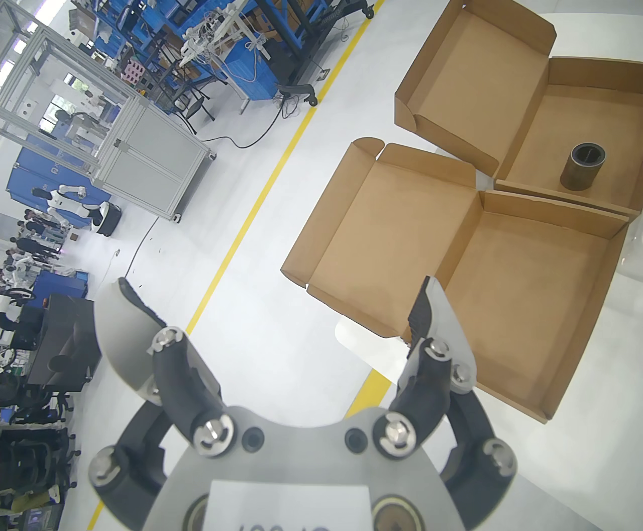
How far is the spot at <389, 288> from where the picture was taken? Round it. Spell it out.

Forty-four centimetres.

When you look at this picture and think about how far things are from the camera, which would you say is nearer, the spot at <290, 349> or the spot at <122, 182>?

The spot at <290, 349>.

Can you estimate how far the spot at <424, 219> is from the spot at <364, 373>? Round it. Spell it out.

Eighty-seven centimetres.

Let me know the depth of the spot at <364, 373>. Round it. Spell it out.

One hundred nine centimetres.

